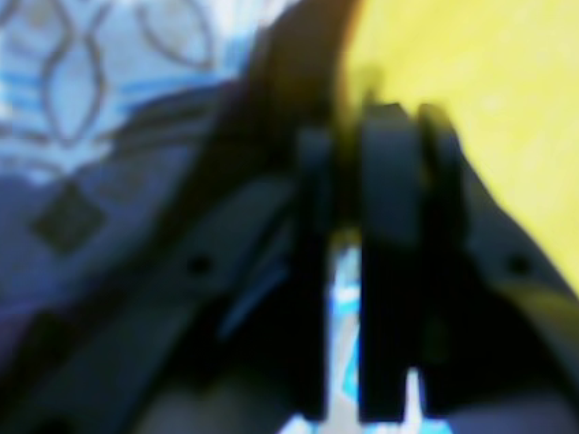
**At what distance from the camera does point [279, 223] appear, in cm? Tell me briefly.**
The camera is separated from point [279, 223] by 9.3 centimeters.

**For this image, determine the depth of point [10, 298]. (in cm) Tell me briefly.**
Point [10, 298] has a depth from the camera of 9.6 centimeters.

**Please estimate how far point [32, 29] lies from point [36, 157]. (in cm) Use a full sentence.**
Measured point to point, point [32, 29] and point [36, 157] are 1.5 centimeters apart.

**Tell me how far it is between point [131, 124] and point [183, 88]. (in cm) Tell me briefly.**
Point [131, 124] and point [183, 88] are 0.8 centimeters apart.

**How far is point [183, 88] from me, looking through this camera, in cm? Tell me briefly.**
The depth of point [183, 88] is 9.8 centimeters.

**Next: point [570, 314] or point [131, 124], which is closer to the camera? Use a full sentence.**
In this photo, of point [570, 314] and point [131, 124], the one closer to the camera is point [570, 314].

